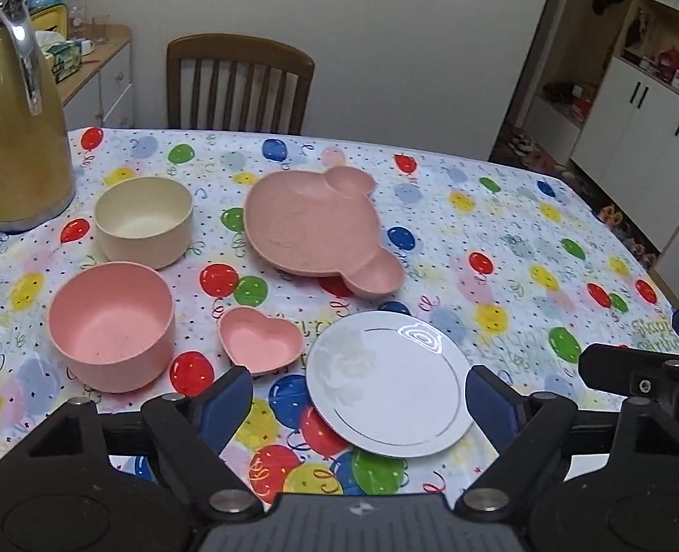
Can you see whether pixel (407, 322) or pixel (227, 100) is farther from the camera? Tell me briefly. My answer is pixel (227, 100).
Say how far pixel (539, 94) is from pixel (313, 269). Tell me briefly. My estimate is 313.1cm.
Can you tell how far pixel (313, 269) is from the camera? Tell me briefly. Looks like 47.2cm.
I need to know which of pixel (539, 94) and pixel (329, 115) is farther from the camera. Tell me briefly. Pixel (539, 94) sits farther back.
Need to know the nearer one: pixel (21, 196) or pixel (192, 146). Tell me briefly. Pixel (21, 196), I think.
